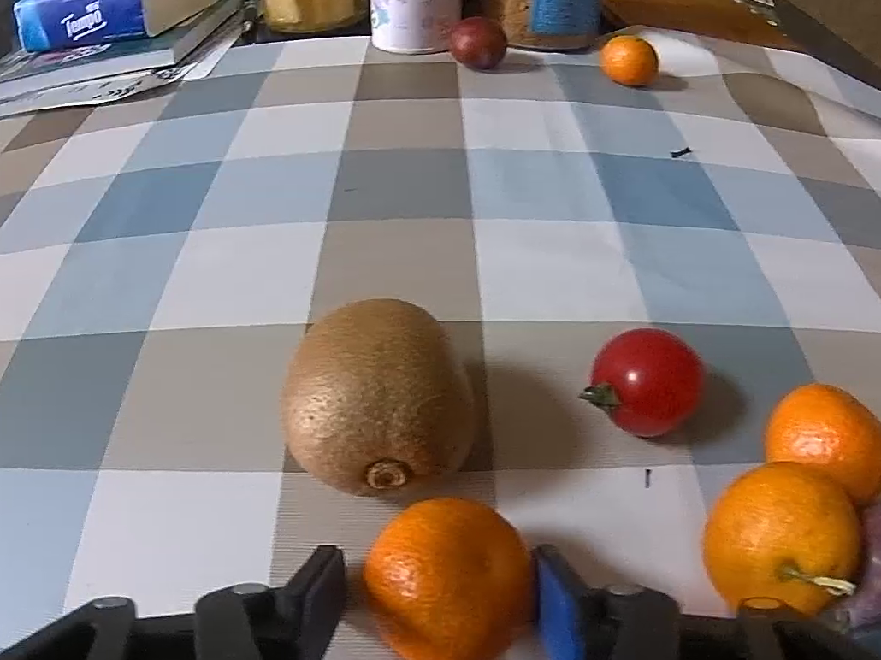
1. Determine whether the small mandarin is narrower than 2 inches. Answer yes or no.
yes
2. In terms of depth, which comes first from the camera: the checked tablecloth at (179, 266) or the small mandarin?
the small mandarin
